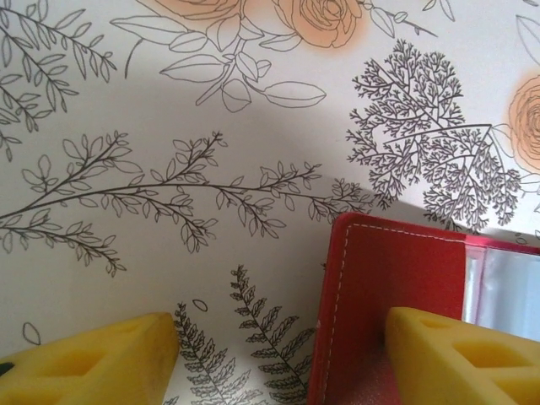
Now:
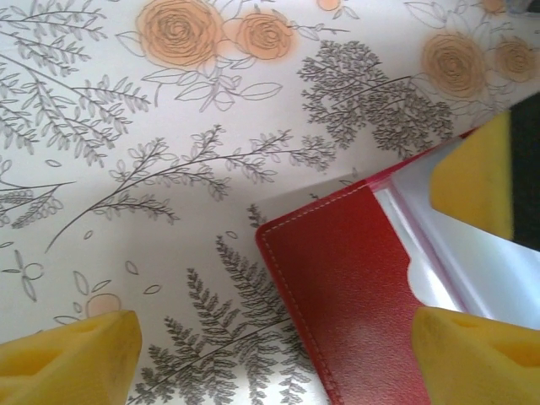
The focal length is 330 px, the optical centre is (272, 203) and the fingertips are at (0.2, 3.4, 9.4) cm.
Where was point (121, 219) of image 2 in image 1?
[28, 255]
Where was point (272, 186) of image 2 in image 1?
[276, 244]
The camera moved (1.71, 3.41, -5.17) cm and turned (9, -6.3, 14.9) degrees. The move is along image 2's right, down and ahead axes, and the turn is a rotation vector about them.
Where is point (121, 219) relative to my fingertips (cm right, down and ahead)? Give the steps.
Same point in image 1: (28, 255)
Lens distortion: small
Corrected for the turn = (28, 255) rotated by (-9, 6.3, -14.9) degrees = (96, 360)
Parallax in y = 360 - 219 = 141 px
Pixels from centre = 360 - 203 = 157 px
Depth = (focal length * move down - pixels from centre * move ahead) / parallax = (330 * 3.41 - 157 * (-5.17)) / 141 = (1125.3 - (-811.69)) / 141 = 1936.99 / 141 = 13.7 cm
Right of the camera = (x - centre x) * depth / focal length = (121 - 272) * 13.7 / 330 = -6.3 cm
Down from the camera = (y - centre y) * depth / focal length = (219 - 203) * 13.7 / 330 = 0.7 cm
Offset = (right, down, depth) - fingertips = (-6.3, 0.7, 13.7) - (0.2, 3.4, 9.4) = (-6.5, -2.7, 4.3) cm
Between the fingers? no
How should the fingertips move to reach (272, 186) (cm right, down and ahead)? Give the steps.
Same point in image 1: (276, 244)
Lens distortion: small
Corrected for the turn = (276, 244) rotated by (-9, 6.3, -14.9) degrees = (331, 291)
Parallax in y = 291 - 186 = 105 px
Pixels from centre = 291 - 203 = 88 px
Depth = (focal length * move down - pixels from centre * move ahead) / parallax = (330 * 3.41 - 88 * (-5.17)) / 105 = (1125.3 - (-454.96)) / 105 = 1580.26 / 105 = 15.1 cm
Right of the camera = (x - centre x) * depth / focal length = (272 - 272) * 15.1 / 330 = 0.0 cm
Down from the camera = (y - centre y) * depth / focal length = (186 - 203) * 15.1 / 330 = -0.8 cm
Offset = (right, down, depth) - fingertips = (0.0, -0.8, 15.1) - (0.2, 3.4, 9.4) = (-0.2, -4.2, 5.7) cm
Between the fingers? no
